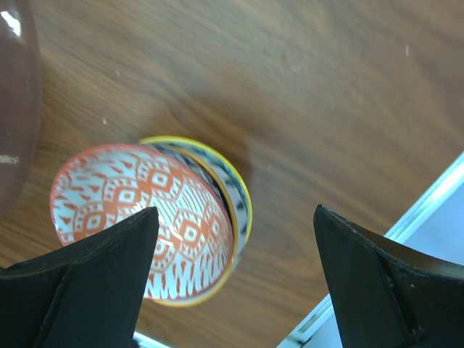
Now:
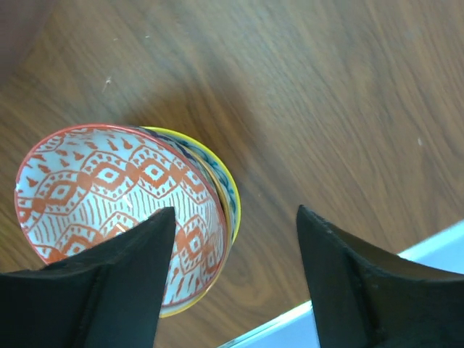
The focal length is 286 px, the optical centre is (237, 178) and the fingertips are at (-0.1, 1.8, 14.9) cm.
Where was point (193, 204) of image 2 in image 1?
[202, 195]
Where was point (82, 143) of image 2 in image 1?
[90, 175]
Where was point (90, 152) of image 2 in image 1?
[103, 181]
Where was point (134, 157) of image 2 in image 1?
[139, 173]
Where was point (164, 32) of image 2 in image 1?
[128, 62]
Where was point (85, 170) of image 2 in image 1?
[106, 198]
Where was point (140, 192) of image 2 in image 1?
[158, 201]
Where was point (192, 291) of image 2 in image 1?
[216, 275]
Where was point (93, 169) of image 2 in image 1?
[113, 195]
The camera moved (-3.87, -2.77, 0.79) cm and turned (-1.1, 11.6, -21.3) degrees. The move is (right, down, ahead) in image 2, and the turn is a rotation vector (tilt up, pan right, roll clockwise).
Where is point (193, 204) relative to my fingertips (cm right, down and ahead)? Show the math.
In image 1: (202, 195)
Lens distortion: small
Without the rotation = (202, 195) rotated by (1.1, -11.6, 21.3) degrees = (139, 165)
Disparity in x = 139 - 193 = -54 px
Pixels from centre = 139 - 237 = -98 px
Depth = (focal length * move right - pixels from centre * move ahead) / disparity = (286 * (-3.87) - (-98) * 0.79) / (-54) = (-1106.82 - (-77.42)) / (-54) = -1029.4 / (-54) = 19.1 cm
Right of the camera = (x - centre x) * depth / focal length = (193 - 237) * 19.1 / 286 = -2.9 cm
Down from the camera = (y - centre y) * depth / focal length = (204 - 178) * 19.1 / 286 = 1.7 cm
Offset = (right, down, depth) - fingertips = (-2.9, 1.7, 19.1) - (-0.1, 1.8, 14.9) = (-2.8, -0.1, 4.2) cm
Between the fingers? no
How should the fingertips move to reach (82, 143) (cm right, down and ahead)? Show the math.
In image 1: (90, 175)
Lens distortion: small
Without the rotation = (90, 175) rotated by (1.1, -11.6, 21.3) degrees = (23, 97)
Disparity in x = 23 - 82 = -59 px
Pixels from centre = 23 - 237 = -214 px
Depth = (focal length * move right - pixels from centre * move ahead) / disparity = (286 * (-3.87) - (-214) * 0.79) / (-59) = (-1106.82 - (-169.06)) / (-59) = -937.76 / (-59) = 15.9 cm
Right of the camera = (x - centre x) * depth / focal length = (82 - 237) * 15.9 / 286 = -8.6 cm
Down from the camera = (y - centre y) * depth / focal length = (143 - 178) * 15.9 / 286 = -1.9 cm
Offset = (right, down, depth) - fingertips = (-8.6, -1.9, 15.9) - (-0.1, 1.8, 14.9) = (-8.5, -3.7, 1.0) cm
Between the fingers? no
